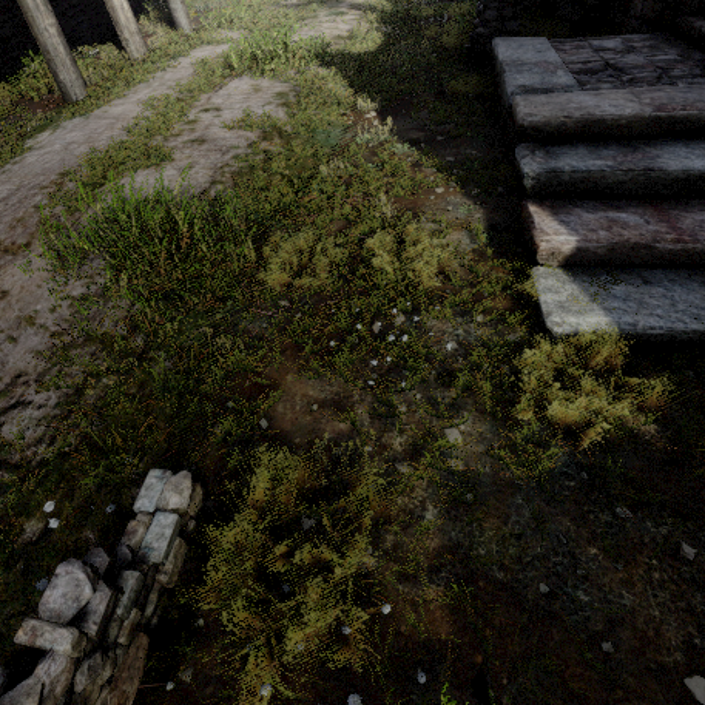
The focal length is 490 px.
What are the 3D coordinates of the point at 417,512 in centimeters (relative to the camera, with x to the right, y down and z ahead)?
(37, 92, 301)

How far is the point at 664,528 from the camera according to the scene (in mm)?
2888

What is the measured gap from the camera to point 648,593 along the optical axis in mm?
2693

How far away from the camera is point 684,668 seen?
8.19ft

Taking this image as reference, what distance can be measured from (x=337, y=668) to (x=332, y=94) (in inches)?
266

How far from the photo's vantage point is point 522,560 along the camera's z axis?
9.25ft

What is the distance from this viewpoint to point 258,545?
9.10 ft

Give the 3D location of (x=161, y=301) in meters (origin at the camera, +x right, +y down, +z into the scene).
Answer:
(-1.64, -0.45, 4.11)

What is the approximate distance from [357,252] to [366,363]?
1202 mm

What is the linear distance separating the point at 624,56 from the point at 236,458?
6588 mm

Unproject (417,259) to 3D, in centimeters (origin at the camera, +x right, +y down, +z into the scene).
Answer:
(55, -81, 420)

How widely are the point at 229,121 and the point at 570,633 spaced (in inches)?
260

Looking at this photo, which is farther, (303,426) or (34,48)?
(34,48)

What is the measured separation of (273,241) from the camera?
4.63 metres

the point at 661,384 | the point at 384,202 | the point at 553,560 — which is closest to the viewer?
the point at 553,560

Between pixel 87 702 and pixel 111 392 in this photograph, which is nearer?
pixel 87 702

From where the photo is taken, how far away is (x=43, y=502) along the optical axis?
9.88 feet

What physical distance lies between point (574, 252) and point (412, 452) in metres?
2.13

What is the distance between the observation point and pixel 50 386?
11.5 feet

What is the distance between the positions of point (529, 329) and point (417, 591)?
2.09m

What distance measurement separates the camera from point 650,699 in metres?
2.43

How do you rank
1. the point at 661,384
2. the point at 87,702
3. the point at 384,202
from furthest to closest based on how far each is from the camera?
the point at 384,202, the point at 661,384, the point at 87,702

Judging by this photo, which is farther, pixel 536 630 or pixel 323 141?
pixel 323 141
